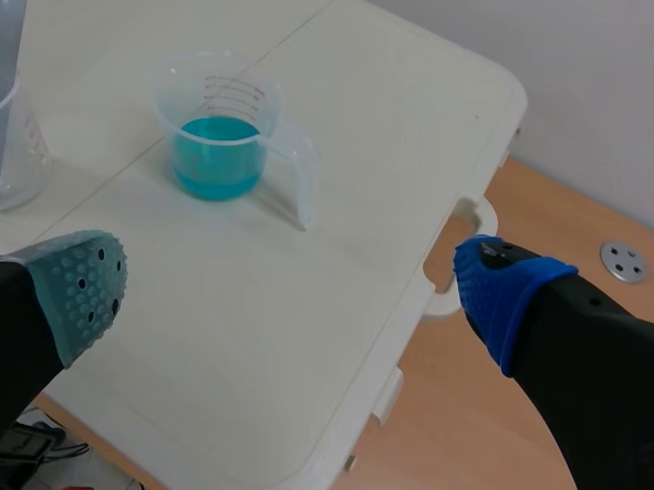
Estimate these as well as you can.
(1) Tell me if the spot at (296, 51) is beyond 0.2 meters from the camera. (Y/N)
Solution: Y
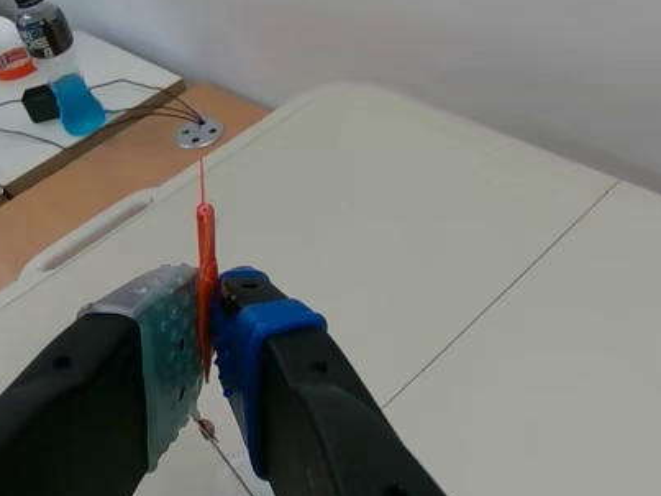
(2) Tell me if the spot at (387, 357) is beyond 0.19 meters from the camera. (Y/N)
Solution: Y
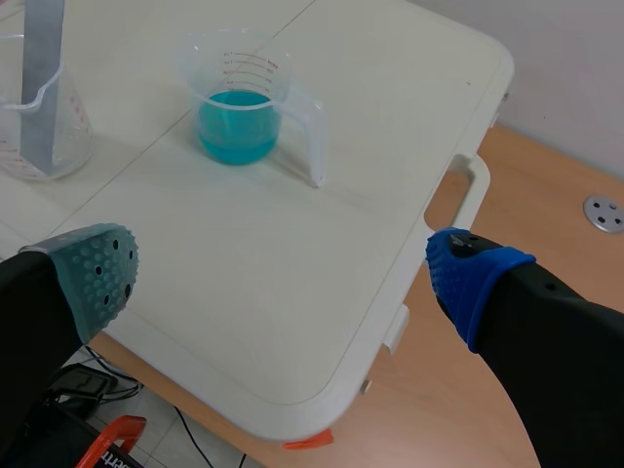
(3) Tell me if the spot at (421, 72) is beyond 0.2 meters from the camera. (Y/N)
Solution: Y
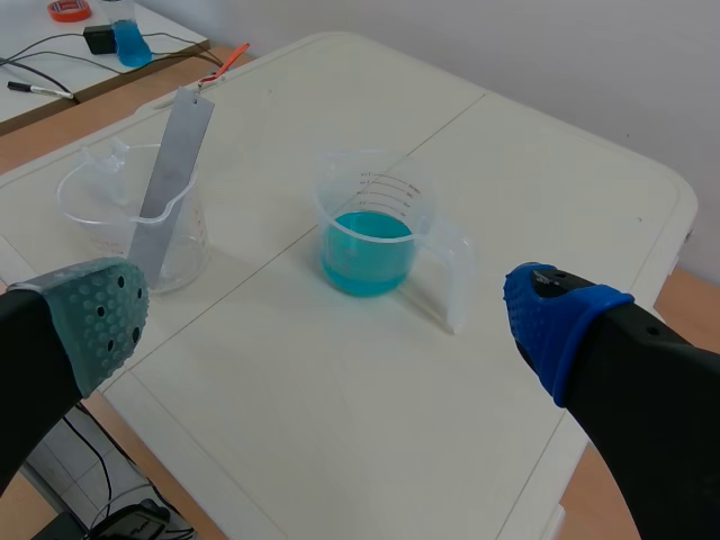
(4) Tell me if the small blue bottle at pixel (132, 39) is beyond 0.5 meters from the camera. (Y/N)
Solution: Y
